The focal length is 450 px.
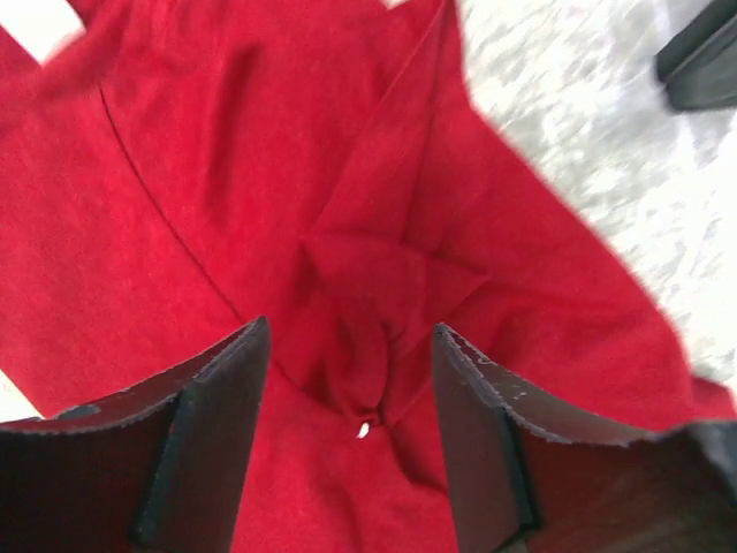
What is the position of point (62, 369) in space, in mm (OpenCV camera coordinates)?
(-135, 40, 198)

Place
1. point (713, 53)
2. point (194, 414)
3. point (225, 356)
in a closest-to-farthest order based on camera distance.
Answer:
point (194, 414) < point (225, 356) < point (713, 53)

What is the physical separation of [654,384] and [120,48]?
0.980 feet

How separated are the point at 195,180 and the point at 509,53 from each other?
0.17 metres

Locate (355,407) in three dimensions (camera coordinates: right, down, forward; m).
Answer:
(-0.006, 0.061, 0.215)

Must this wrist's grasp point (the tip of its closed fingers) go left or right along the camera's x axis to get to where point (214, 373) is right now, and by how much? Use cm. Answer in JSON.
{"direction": "left", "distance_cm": 2.7}

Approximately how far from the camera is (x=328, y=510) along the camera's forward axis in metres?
0.21

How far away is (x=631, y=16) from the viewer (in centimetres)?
23.4

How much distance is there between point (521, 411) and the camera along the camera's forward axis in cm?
7.8

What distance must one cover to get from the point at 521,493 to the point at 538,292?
17.3 cm

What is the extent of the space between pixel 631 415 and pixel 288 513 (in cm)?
18.0

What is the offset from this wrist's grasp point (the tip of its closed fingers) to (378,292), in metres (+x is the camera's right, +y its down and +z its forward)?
(0.011, -0.012, 0.069)

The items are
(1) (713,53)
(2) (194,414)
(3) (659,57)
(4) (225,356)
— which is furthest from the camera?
(3) (659,57)

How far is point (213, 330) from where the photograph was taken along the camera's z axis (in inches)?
8.16

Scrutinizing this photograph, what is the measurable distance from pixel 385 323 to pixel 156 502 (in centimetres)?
15.3

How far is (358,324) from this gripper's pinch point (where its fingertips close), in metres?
0.07

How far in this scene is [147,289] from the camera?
20.3 centimetres

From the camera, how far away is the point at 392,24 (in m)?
0.21

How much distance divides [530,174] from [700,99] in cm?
7.8

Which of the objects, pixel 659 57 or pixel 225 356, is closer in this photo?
pixel 225 356

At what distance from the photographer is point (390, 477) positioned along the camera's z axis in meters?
0.22

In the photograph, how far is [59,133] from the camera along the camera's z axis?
7.63 inches

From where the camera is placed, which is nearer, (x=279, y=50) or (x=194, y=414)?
(x=194, y=414)

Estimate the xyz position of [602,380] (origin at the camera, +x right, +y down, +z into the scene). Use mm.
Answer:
(119, 51, 226)

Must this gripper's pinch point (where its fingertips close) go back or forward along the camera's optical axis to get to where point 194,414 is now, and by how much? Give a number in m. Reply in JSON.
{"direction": "back", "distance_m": 0.063}

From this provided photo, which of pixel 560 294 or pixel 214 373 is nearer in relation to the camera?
pixel 214 373

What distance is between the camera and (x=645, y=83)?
0.24 metres
